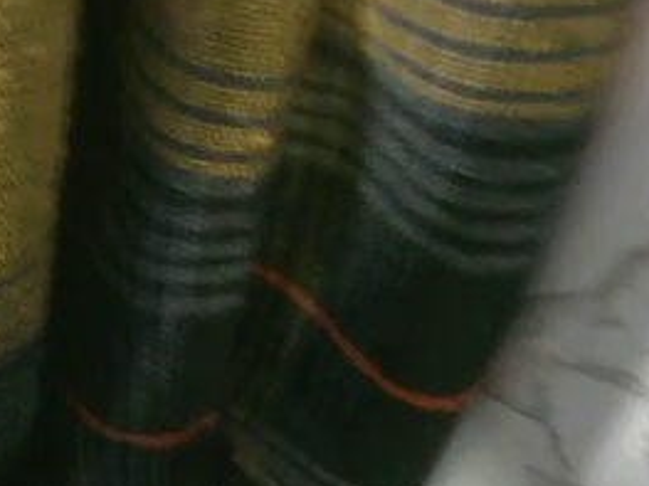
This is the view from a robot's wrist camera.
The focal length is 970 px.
> The spot at [87, 460] is how far from the camera? Roughly is fine. Write numbers in words.
four inches
> Between the spot at [57, 18] and the spot at [642, 104], which is further from where the shot was taken?
the spot at [642, 104]
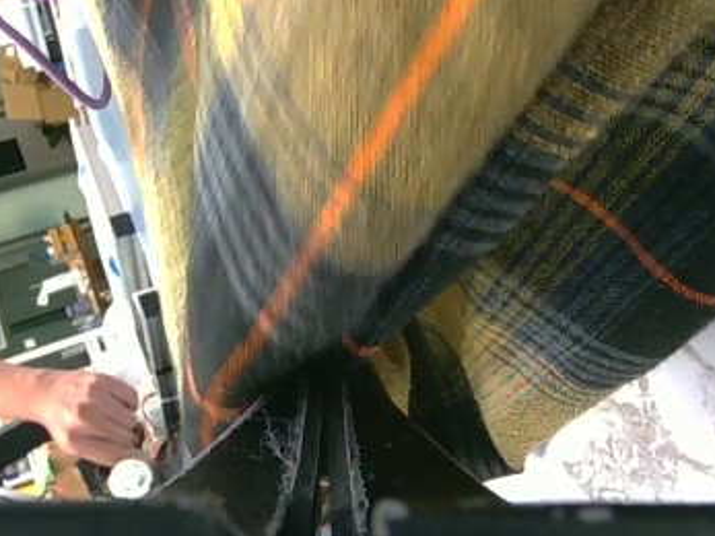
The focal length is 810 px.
> The spot at [275, 520] is how far from the camera? Roughly is fine. Write numbers in words.
three inches
> Between the spot at [549, 419] and the spot at [139, 361], which is further from where the shot was taken?
the spot at [139, 361]
